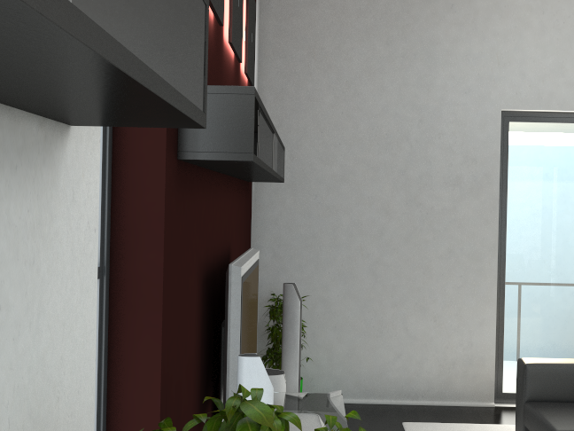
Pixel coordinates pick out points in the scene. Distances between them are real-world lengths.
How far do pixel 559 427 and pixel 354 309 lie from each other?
241 centimetres

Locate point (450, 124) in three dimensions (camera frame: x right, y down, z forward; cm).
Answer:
(149, -83, 710)

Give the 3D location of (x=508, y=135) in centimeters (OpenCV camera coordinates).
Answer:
(204, -74, 719)

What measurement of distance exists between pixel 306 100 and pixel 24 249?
5779 millimetres

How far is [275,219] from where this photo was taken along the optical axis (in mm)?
7167

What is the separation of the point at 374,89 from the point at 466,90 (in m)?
0.84

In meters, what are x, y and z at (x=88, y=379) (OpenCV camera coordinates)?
(-0.49, 0.41, 1.97)

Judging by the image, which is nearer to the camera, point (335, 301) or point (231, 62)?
point (231, 62)

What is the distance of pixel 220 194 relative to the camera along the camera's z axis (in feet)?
15.3

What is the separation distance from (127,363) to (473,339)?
481cm

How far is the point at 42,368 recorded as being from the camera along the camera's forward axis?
1.63 metres

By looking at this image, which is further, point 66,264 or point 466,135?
point 466,135

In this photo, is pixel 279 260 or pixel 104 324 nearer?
pixel 104 324

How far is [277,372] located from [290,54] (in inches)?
114

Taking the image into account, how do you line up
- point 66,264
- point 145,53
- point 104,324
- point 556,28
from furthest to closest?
point 556,28 > point 104,324 > point 66,264 > point 145,53

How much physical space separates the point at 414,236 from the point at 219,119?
14.0 ft

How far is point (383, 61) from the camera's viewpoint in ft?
23.3

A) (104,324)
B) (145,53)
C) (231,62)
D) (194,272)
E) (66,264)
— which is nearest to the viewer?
(145,53)

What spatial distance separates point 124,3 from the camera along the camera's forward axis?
1.00 meters

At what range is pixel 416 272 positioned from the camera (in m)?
7.13

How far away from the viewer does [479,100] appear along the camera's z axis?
7.09 meters

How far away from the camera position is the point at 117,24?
0.96 m

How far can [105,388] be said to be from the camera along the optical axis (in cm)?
293
